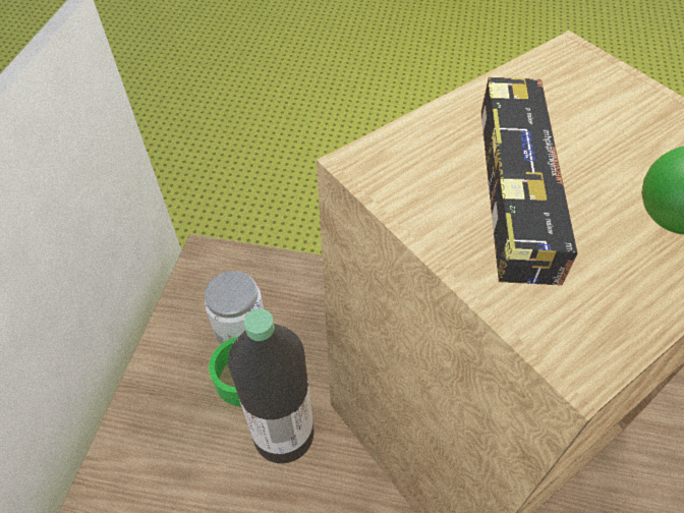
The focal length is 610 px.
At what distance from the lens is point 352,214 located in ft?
1.674

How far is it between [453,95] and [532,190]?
0.554 feet

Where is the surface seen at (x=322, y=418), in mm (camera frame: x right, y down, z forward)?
(-29, 239, 898)

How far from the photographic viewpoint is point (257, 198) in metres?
2.402

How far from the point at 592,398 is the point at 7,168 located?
0.629 meters

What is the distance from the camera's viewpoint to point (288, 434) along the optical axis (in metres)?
0.780

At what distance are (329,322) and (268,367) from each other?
0.308 feet

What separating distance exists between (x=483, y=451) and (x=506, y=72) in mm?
355

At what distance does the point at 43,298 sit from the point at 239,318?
261 mm

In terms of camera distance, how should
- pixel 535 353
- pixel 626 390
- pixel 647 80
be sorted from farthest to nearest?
pixel 626 390
pixel 647 80
pixel 535 353

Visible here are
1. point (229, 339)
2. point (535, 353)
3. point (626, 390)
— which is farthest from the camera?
point (229, 339)

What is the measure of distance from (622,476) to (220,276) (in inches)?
25.30

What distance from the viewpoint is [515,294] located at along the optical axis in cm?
43.1

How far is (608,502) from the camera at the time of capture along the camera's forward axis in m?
0.821

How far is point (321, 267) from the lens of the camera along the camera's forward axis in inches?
42.05

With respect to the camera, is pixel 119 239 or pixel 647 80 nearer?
pixel 647 80

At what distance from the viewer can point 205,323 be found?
1001 millimetres

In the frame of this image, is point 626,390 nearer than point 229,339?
Yes

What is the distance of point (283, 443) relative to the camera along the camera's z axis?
2.619 feet

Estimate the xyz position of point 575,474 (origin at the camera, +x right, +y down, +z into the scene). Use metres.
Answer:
(0.325, 0.304, 0.844)

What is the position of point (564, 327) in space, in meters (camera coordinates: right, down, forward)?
(0.152, 0.048, 0.415)

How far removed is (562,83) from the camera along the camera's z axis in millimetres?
578

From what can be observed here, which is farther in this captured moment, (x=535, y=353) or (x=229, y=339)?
(x=229, y=339)
